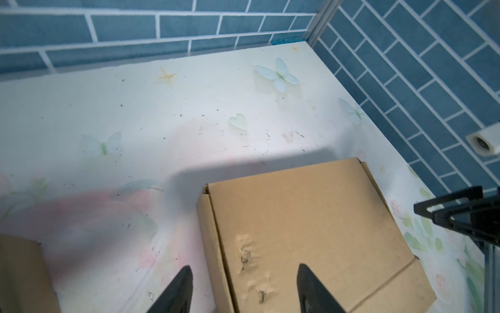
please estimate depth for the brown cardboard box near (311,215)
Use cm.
approximately 21.8 centimeters
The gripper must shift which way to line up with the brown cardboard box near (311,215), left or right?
right
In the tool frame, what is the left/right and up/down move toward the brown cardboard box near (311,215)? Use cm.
8.7 centimeters to the right, 5.7 centimeters down
